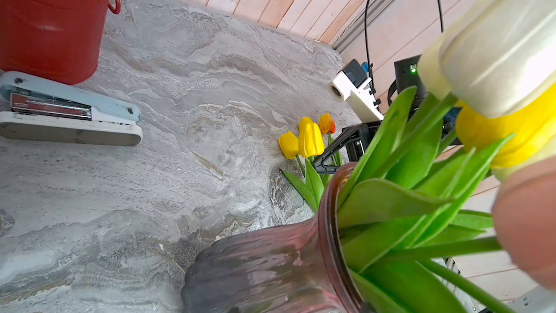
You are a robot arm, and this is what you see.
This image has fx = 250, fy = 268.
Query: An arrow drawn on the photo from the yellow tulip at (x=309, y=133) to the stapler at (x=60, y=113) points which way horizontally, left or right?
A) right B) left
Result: B)
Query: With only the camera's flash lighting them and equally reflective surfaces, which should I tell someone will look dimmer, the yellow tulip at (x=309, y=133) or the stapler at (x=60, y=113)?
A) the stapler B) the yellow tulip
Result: B)
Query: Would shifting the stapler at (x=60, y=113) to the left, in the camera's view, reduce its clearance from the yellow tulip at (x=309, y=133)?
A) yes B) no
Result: B)
